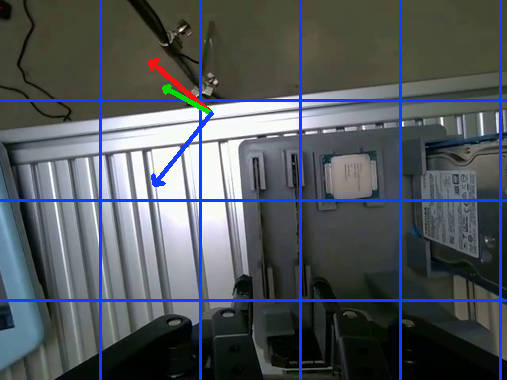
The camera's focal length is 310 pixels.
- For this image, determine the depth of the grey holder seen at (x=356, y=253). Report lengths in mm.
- 312 mm
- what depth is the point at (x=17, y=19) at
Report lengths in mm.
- 1182 mm
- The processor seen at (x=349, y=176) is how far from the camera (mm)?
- 295 mm
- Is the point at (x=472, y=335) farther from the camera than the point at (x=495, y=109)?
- no
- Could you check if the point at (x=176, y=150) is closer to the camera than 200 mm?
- no
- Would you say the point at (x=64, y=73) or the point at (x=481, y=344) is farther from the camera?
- the point at (x=64, y=73)
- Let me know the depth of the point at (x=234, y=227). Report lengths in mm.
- 323 mm
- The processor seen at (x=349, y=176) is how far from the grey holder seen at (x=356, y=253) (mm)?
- 79 mm
